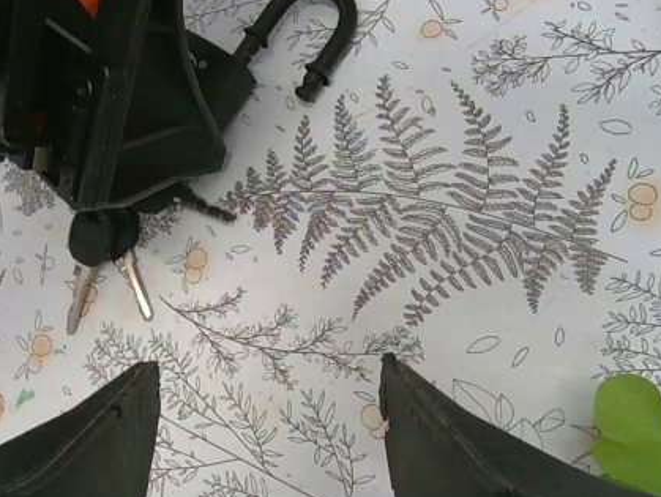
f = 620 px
Looking at this photo, is point (177, 204) farther from the camera than point (48, 46)? Yes or no?
Yes.
Looking at this photo, is point (552, 106) farther from the camera than point (410, 433)? Yes or no?
Yes.
Looking at this photo, is point (303, 358) farther from the camera than point (224, 43)? Yes or no?
No.
What is the distance between the camera and point (37, 371)? Answer in a sentence.
Judging by eye, point (37, 371) is 291 millimeters from the camera.
What is the Euclidean distance between point (224, 43) and point (303, 358)? Answer in a sentence.
The distance from point (224, 43) to point (303, 358) is 155 millimeters.
